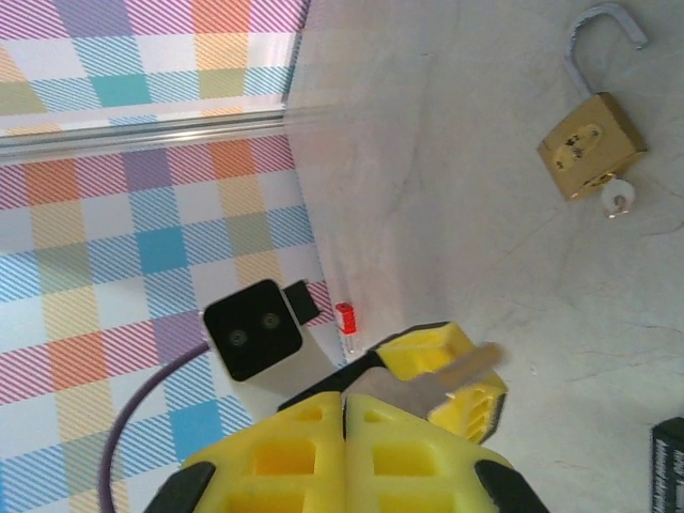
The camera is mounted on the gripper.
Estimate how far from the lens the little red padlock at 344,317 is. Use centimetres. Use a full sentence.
The distance from the camera to the little red padlock at 344,317 is 70.2 cm.
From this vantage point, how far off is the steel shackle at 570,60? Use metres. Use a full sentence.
The distance from the camera to the steel shackle at 570,60 is 0.237 m.
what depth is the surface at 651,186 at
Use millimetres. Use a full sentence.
Along the camera's viewing axis, the surface at 651,186 is 212 mm out.
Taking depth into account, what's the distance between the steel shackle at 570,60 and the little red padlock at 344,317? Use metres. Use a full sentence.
The actual distance between the steel shackle at 570,60 and the little red padlock at 344,317 is close to 0.526 m.
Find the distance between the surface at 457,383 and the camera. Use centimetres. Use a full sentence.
The surface at 457,383 appears at a camera distance of 14.3 cm.
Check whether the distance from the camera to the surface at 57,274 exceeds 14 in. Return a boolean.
True
